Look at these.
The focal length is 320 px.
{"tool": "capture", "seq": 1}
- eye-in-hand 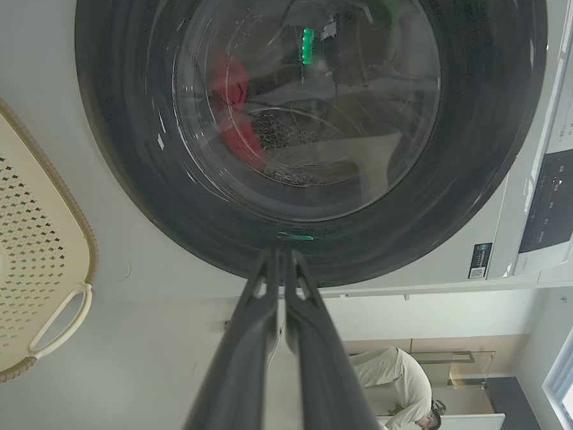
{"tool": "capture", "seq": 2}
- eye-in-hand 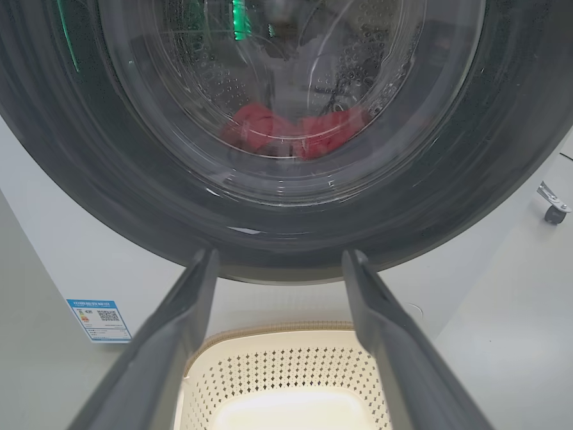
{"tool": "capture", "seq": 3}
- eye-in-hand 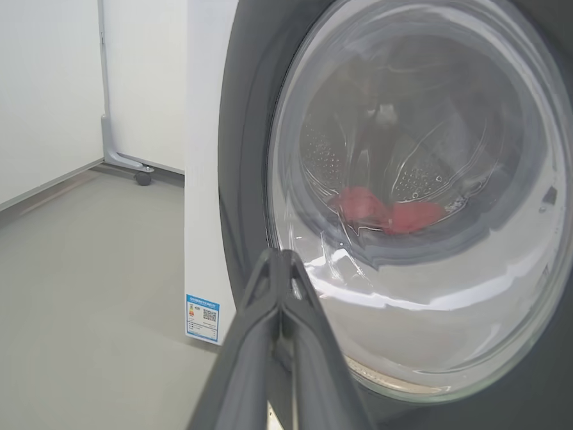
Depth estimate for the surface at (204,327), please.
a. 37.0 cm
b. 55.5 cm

b. 55.5 cm

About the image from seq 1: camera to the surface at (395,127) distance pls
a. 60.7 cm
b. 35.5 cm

b. 35.5 cm

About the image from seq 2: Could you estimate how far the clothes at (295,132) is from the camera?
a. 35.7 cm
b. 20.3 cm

a. 35.7 cm

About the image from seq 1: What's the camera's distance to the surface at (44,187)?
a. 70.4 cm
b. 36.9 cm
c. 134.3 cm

b. 36.9 cm

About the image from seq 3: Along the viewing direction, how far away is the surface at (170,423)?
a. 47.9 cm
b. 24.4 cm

a. 47.9 cm

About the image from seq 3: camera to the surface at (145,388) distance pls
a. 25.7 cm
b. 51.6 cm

b. 51.6 cm

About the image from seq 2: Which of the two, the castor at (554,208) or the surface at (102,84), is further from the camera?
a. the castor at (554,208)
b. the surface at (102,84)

a. the castor at (554,208)

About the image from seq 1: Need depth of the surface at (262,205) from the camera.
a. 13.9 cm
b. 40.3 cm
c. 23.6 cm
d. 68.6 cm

b. 40.3 cm

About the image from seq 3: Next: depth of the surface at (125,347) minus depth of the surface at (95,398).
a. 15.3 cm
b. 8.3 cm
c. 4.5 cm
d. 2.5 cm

b. 8.3 cm

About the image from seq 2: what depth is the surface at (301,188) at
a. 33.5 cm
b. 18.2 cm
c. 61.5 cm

a. 33.5 cm

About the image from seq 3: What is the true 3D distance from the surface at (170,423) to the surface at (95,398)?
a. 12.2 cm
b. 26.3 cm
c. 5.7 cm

a. 12.2 cm

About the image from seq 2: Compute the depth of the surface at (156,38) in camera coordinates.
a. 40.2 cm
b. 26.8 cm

b. 26.8 cm

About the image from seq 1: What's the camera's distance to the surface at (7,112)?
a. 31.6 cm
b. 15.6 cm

a. 31.6 cm

